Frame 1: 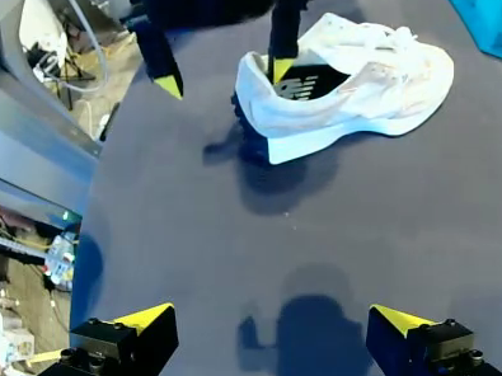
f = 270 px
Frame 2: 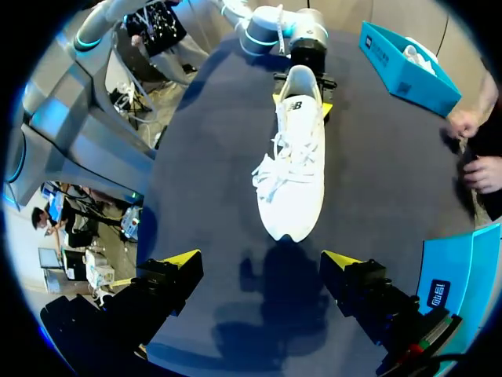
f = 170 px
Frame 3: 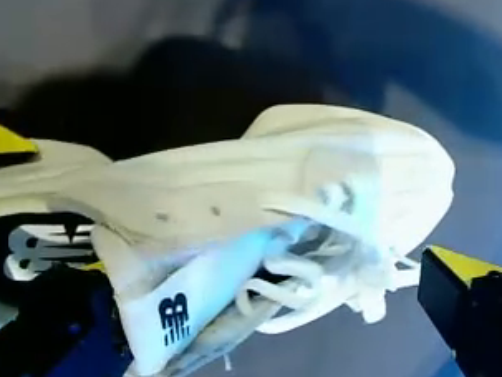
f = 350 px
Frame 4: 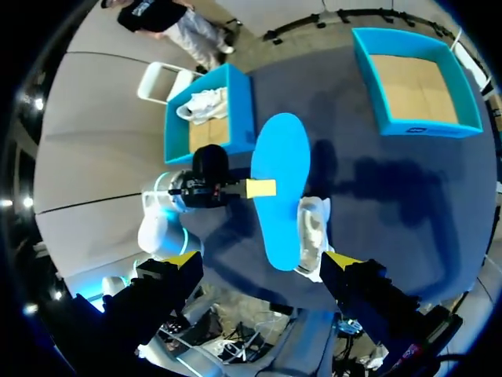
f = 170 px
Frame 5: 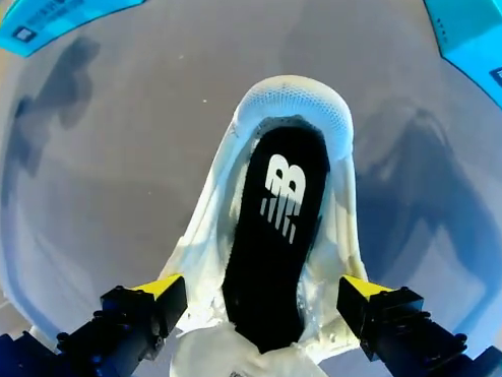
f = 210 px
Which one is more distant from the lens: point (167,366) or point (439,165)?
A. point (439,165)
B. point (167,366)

B

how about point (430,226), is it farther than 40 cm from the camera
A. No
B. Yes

A

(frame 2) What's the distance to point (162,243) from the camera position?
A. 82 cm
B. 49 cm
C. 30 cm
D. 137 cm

C

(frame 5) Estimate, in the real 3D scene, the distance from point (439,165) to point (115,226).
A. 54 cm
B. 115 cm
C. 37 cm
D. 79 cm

C

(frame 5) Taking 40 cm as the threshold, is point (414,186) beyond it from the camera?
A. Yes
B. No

B

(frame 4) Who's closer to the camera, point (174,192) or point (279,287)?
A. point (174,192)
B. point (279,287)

A

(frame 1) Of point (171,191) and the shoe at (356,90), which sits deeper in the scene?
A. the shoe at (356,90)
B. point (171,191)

B

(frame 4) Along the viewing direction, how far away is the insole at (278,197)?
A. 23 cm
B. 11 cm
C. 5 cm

A

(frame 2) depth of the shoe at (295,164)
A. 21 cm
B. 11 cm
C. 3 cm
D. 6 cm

A

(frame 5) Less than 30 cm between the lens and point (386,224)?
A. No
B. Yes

B

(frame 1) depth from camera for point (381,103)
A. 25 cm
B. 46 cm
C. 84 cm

A

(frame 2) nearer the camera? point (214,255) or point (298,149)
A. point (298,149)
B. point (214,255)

A

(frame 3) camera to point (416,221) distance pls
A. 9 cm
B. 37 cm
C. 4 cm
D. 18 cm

D

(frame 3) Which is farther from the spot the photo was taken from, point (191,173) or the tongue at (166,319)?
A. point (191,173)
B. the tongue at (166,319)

A

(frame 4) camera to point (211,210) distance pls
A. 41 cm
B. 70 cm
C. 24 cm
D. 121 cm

B

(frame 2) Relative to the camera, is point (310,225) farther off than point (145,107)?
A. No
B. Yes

A

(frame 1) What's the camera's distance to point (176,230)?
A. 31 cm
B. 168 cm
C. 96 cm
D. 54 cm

A

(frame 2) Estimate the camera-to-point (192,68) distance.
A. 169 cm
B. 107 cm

A

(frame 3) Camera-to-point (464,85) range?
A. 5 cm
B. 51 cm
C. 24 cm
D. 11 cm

C

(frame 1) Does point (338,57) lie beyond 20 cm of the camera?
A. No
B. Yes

B

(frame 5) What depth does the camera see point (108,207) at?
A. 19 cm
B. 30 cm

A

